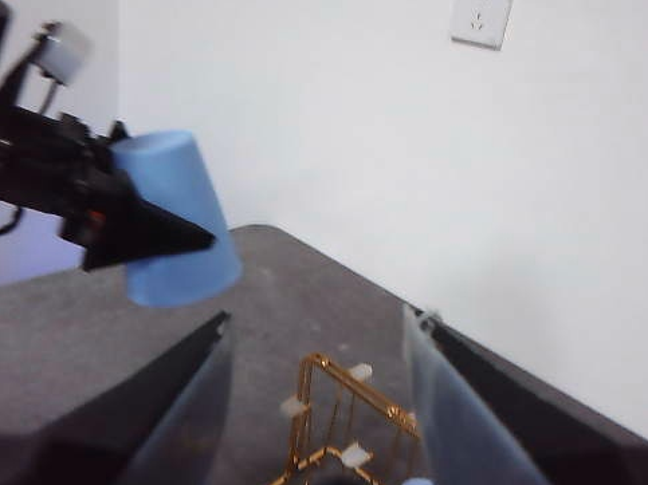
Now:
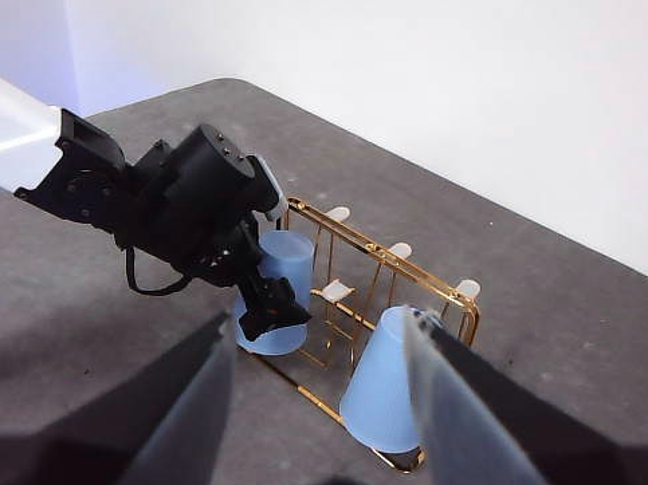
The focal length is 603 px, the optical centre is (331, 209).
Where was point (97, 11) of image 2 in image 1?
hidden
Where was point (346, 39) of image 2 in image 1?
[376, 197]
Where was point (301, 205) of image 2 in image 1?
[324, 361]
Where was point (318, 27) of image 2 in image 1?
[350, 184]
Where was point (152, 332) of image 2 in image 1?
out of view
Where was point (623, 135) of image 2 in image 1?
[646, 310]
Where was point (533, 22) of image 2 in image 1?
[553, 195]
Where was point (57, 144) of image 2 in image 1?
moved
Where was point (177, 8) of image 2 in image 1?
[221, 159]
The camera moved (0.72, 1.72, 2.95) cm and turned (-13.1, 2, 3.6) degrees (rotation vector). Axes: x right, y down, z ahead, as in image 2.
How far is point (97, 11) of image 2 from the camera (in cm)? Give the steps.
Match in image 1: hidden, so can't triangulate
Depth ≈ 139.5 cm
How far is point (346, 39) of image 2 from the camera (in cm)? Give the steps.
Match in image 1: (376, 197)
Lens distortion: small
With the camera's turn undone = (376, 197) rotated by (13.1, -2, -3.6) degrees = (351, 54)
Parallax in y = 54 − 39 = 15 px
Pixels from centre = 54 − 209 = -155 px
Depth = (focal length × move down − pixels from centre × move ahead) ÷ parallax = (603 × 1.72 − (-155) × 2.95) ÷ 15 = (1037.16 − (-457.25)) ÷ 15 = 1494.41 ÷ 15 = 99.6 cm
